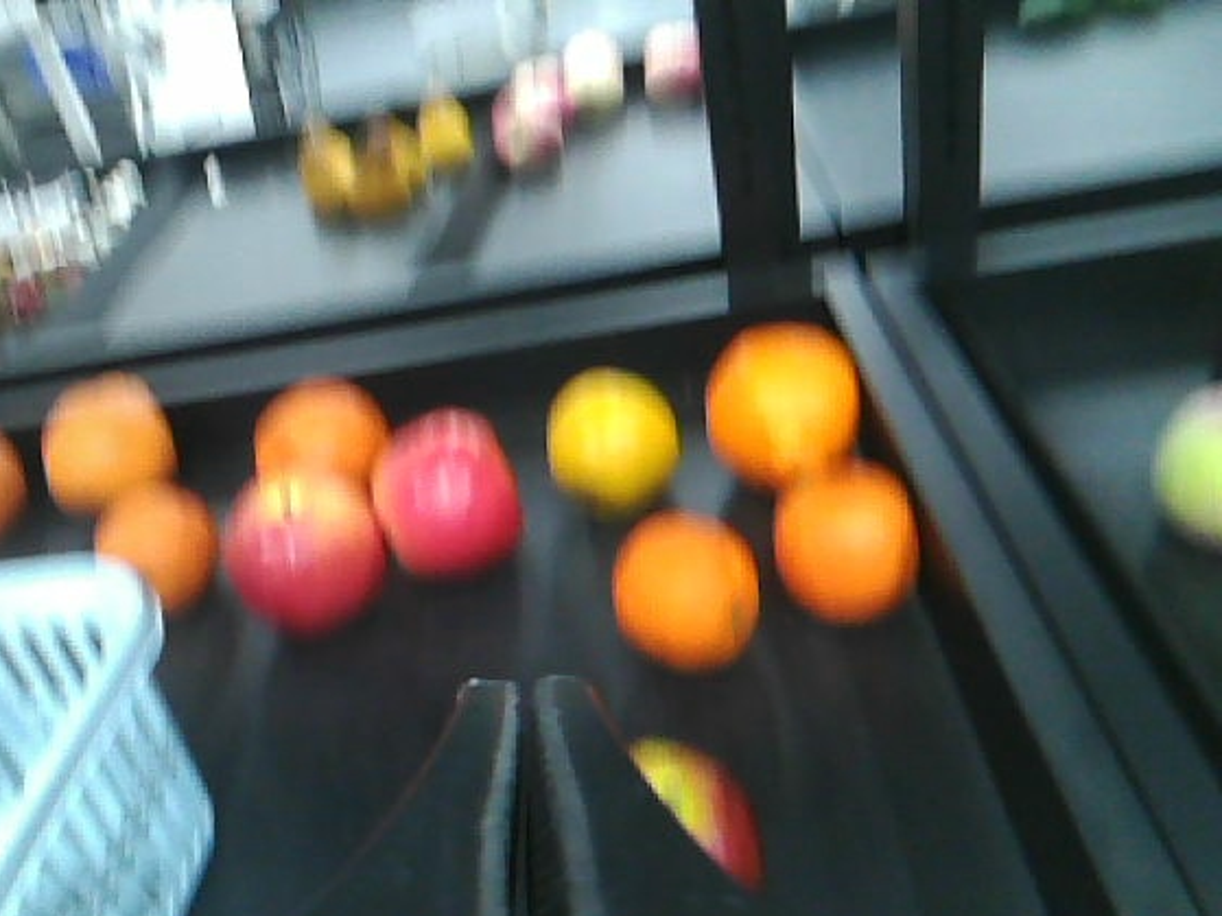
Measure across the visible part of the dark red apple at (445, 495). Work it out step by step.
Physical span ≈ 8.3 cm
Edges: (380, 522), (510, 470)
Apparent span = √((510 - 380)² + (522 - 470)²) = 140 px
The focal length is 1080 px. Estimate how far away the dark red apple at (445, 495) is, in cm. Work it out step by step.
Distance = focal length × physical span / apparent span = 1080 × 8.3 / 140 = 64.0 cm
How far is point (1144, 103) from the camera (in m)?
1.10
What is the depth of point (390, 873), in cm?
7.9
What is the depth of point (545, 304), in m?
0.90
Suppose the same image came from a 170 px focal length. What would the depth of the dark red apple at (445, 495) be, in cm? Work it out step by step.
Distance = focal length × physical span / apparent span = 170 × 8.3 / 140 = 10.1 cm
